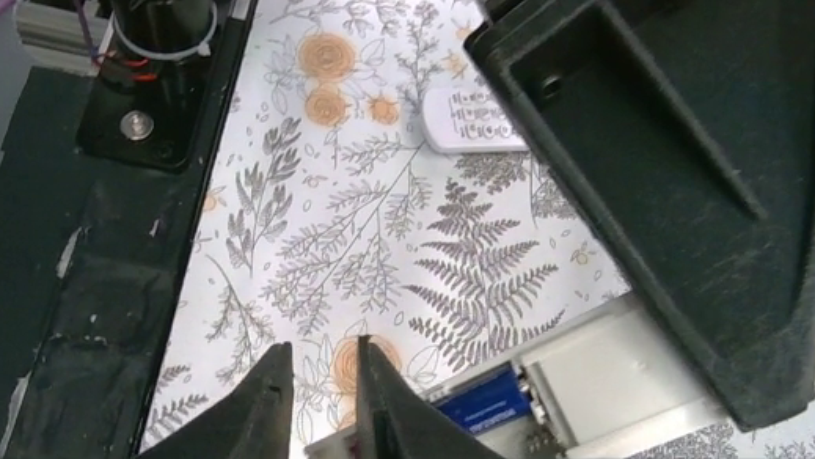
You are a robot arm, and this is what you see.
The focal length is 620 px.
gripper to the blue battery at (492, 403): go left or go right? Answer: Right.
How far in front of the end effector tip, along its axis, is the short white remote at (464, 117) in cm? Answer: Approx. 25.5 cm.
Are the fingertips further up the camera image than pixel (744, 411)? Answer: Yes.
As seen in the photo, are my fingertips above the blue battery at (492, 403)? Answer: Yes.
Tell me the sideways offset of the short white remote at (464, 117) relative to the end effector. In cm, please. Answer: Right by 8.7 cm.
